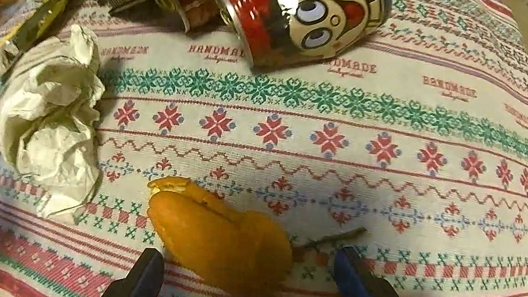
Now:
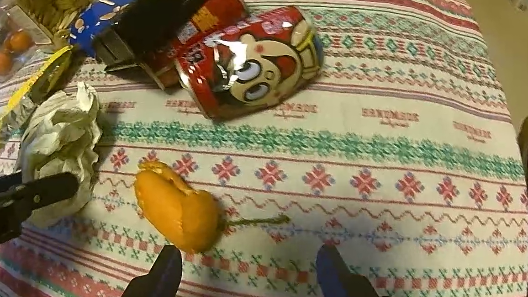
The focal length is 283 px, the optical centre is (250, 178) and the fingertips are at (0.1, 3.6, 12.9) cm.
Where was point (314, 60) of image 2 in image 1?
[381, 13]
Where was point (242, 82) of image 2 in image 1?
[303, 24]
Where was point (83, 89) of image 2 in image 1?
[80, 34]
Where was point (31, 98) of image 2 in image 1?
[16, 44]
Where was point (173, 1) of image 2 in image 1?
out of view
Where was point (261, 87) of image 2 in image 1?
[323, 33]
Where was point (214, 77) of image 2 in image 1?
[271, 13]
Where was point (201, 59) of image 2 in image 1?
out of view
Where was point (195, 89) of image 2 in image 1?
[245, 25]
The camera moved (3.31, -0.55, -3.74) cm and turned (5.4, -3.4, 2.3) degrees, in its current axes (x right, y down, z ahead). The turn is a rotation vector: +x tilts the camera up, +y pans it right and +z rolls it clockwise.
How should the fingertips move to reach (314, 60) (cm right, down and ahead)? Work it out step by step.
In image 1: (381, 13)
Lens distortion: too large to triangulate
Estimated depth ~ 15.8 cm
Right of the camera ~ 3.9 cm
Down from the camera ~ -7.2 cm
From the fingertips = (right, down, depth) - fingertips = (3.9, -7.2, 15.8) - (0.1, 3.6, 12.9) = (3.8, -10.8, 2.9) cm
Between the fingers? no
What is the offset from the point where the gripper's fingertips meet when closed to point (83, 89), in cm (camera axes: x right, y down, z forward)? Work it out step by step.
In image 1: (80, 34)
Lens distortion: too large to triangulate
Estimated depth ~ 17.4 cm
Right of the camera ~ -12.2 cm
Down from the camera ~ -6.6 cm
From the fingertips = (right, down, depth) - fingertips = (-12.2, -6.6, 17.4) - (0.1, 3.6, 12.9) = (-12.3, -10.2, 4.5) cm
Between the fingers? no
